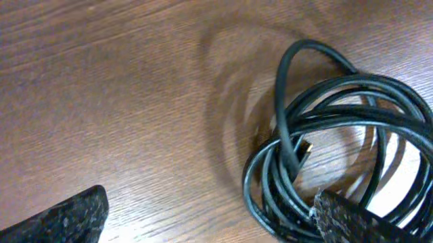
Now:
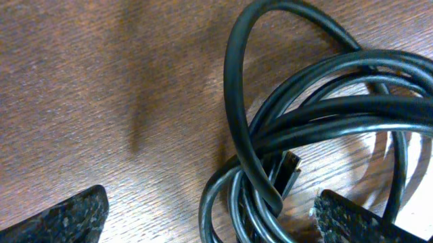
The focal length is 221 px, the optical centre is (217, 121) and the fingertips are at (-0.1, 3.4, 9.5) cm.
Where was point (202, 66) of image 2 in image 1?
[248, 78]
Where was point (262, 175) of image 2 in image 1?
[288, 150]
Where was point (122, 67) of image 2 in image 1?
[195, 75]
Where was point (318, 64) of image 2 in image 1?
[328, 81]
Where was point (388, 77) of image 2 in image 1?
[375, 92]
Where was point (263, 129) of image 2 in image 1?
[289, 122]
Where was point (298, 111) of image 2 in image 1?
[312, 112]
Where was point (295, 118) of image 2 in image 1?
[310, 116]
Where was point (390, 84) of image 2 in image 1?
[377, 97]
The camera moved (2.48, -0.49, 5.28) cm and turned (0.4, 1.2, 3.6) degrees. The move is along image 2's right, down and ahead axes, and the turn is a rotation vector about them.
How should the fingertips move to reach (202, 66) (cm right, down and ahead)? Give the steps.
Match in image 1: (248, 78)
Lens distortion: small
Without the rotation = (248, 78) rotated by (-0.4, -1.2, -3.6) degrees = (241, 78)
Disparity in x = 241 - 202 = 39 px
Pixels from centre = 241 - 217 = 24 px
Depth = (focal length * move right - pixels from centre * move ahead) / disparity = (221 * 2.48 - 24 * 5.28) / 39 = (548.08 - 126.72) / 39 = 421.36 / 39 = 10.8 cm
Right of the camera = (x - centre x) * depth / focal length = (202 - 217) * 10.8 / 221 = -0.7 cm
Down from the camera = (y - centre y) * depth / focal length = (66 - 121) * 10.8 / 221 = -2.7 cm
From the fingertips = (right, down, depth) - fingertips = (-0.7, -2.7, 10.8) - (-0.1, 3.4, 9.5) = (-0.6, -6.1, 1.3) cm
Would the fingertips close on that exact spot? no
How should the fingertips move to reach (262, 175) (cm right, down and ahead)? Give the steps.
Match in image 1: (288, 150)
Lens distortion: small
Without the rotation = (288, 150) rotated by (-0.4, -1.2, -3.6) degrees = (285, 147)
Disparity in y = 147 - 175 = -28 px
Pixels from centre = 147 - 121 = 26 px
Depth = (focal length * move down - pixels from centre * move ahead) / disparity = (221 * (-0.49) - 26 * 5.28) / (-28) = (-108.29 - 137.28) / (-28) = -245.57 / (-28) = 8.8 cm
Right of the camera = (x - centre x) * depth / focal length = (262 - 217) * 8.8 / 221 = 1.8 cm
Down from the camera = (y - centre y) * depth / focal length = (175 - 121) * 8.8 / 221 = 2.2 cm
From the fingertips = (right, down, depth) - fingertips = (1.8, 2.2, 8.8) - (-0.1, 3.4, 9.5) = (1.9, -1.2, -0.7) cm
Would the fingertips close on that exact spot? maybe
